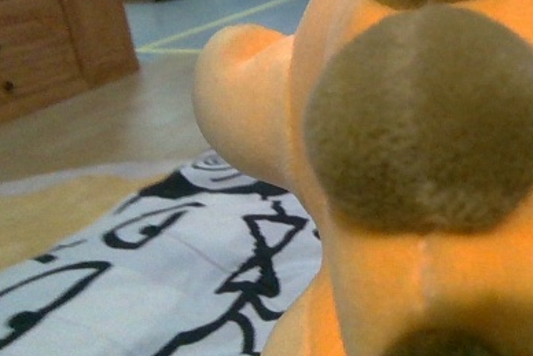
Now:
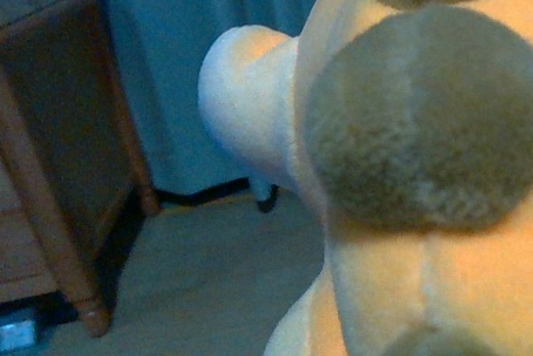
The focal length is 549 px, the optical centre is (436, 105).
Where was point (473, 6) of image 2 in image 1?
moved
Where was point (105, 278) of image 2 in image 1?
out of view
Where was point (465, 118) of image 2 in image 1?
moved
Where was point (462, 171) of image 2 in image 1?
moved
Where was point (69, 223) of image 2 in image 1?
out of view
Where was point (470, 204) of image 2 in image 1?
moved
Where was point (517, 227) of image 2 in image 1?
moved
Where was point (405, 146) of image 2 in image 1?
moved
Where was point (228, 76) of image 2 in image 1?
moved
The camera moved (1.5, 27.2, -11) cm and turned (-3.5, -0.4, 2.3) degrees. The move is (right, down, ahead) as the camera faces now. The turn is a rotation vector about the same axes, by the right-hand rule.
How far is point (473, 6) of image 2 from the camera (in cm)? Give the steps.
In image 1: it moved, so can't triangulate
Estimated depth: about 7.1 cm
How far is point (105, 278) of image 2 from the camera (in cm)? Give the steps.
In image 1: out of view, so can't triangulate
Estimated depth: about 97.7 cm
